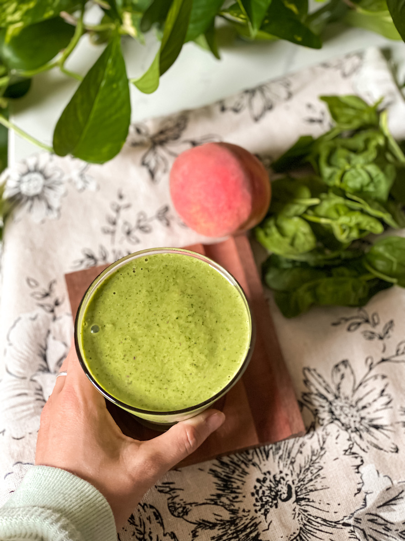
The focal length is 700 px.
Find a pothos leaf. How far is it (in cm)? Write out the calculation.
Location: (97, 111)
Opposite edges: (80, 157), (119, 38)
Apparent size = sqrt((119 - 80)**2 + (157 - 38)**2) = 125 px
True size ~ 7.8 cm
Distance from the camera = focal length * true size / apparent size = 700 * 7.8 / 125 = 43.7 cm
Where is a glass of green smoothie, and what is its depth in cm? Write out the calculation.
Location: (163, 334)
Opposite edges: (76, 345), (251, 322)
Apparent size = sqrt((251 - 76)**2 + (345 - 322)**2) = 177 px
True size ~ 9.4 cm
Distance from the camera = focal length * true size / apparent size = 700 * 9.4 / 177 = 37.2 cm
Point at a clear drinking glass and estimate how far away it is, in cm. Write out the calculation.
Location: (147, 413)
Opposite edges: (131, 254), (188, 418)
Apparent size = sqrt((188 - 131)**2 + (418 - 254)**2) = 174 px
True size ~ 9.2 cm
Distance from the camera = focal length * true size / apparent size = 700 * 9.2 / 174 = 37.0 cm
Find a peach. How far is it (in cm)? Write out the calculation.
Location: (219, 189)
Opposite edges: (170, 172), (268, 206)
Apparent size = sqrt((268 - 170)**2 + (206 - 172)**2) = 104 px
True size ~ 6.5 cm
Distance from the camera = focal length * true size / apparent size = 700 * 6.5 / 104 = 43.8 cm
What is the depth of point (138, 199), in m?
0.485
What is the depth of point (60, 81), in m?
0.523
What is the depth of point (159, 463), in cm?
37.5
